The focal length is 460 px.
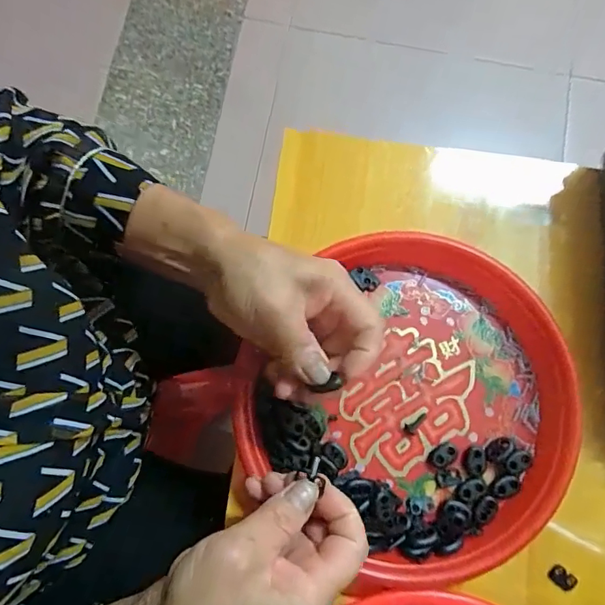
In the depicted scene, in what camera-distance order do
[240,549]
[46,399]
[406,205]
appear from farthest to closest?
[406,205] > [46,399] > [240,549]

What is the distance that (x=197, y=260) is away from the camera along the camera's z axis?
288 millimetres

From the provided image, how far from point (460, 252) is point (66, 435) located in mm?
283

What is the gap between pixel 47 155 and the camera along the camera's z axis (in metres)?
0.300

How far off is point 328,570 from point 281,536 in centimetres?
2.8

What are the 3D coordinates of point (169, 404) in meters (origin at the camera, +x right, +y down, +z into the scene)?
(-0.174, 0.134, 0.597)

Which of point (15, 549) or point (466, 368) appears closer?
point (15, 549)

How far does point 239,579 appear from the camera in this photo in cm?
20.6

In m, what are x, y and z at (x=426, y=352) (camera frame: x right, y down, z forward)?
(0.095, 0.039, 0.348)

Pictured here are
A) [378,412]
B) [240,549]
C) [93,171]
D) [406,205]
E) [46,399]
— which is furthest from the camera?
[406,205]

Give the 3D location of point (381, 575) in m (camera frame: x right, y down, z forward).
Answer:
(0.052, 0.179, 0.295)

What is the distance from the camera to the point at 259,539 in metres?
0.218

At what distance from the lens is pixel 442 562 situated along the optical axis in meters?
0.299

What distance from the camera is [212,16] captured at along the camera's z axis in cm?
103.4

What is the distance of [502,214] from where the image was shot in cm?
43.1

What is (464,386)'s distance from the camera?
0.344m

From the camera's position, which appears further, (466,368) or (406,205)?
(406,205)

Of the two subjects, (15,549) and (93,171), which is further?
(93,171)

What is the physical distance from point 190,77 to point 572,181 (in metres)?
0.837

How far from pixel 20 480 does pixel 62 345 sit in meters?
0.070

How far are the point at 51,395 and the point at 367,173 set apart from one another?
1.023 ft

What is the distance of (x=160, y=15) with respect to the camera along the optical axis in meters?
1.028

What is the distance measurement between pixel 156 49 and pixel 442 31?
1.283m
